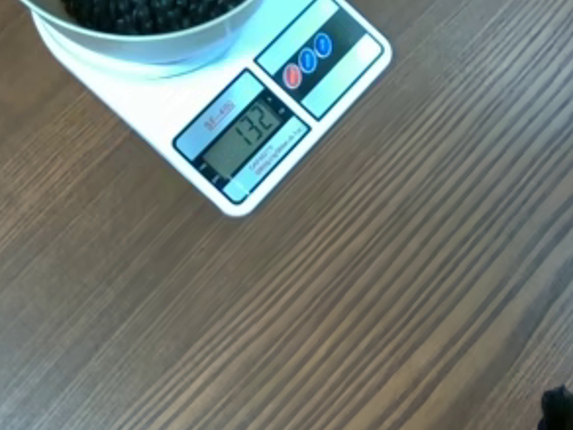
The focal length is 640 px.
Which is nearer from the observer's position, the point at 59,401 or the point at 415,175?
the point at 59,401

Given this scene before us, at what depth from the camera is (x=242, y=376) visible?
0.372 meters

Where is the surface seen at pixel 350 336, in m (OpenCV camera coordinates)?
(0.037, 0.072, 0.383)

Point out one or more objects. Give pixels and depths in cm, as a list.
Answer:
- scale [275, 95]: 38.6 cm

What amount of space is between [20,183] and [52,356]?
105 millimetres

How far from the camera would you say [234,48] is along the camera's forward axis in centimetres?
38.5

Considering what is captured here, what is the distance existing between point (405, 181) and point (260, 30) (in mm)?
131

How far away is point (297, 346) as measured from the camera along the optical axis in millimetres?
378

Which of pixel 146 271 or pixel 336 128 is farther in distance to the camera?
pixel 336 128

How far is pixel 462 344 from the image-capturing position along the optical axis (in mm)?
389

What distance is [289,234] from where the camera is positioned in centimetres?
39.1

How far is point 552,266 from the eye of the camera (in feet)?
1.329

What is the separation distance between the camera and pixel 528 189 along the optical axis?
41.3 centimetres

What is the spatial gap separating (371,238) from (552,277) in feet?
0.379

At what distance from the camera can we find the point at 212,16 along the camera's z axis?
1.178ft

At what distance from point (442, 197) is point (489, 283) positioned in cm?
6.0

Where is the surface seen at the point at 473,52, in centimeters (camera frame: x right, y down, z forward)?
(12.5, -10.9, 42.9)
